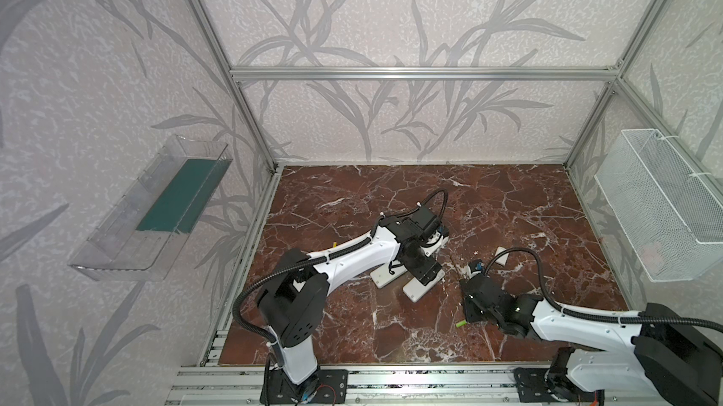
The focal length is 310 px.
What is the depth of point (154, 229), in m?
0.655
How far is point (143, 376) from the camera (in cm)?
68.2
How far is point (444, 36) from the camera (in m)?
0.914
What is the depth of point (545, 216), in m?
1.099
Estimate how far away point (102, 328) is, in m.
0.592
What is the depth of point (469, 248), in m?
1.009
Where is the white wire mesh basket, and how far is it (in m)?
(671, 232), 0.789 m
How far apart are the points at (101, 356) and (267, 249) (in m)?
0.453
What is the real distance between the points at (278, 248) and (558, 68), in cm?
106.4
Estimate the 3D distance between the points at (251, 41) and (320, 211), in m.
0.564
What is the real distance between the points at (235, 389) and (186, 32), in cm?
91.4
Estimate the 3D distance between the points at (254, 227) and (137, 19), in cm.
66.4
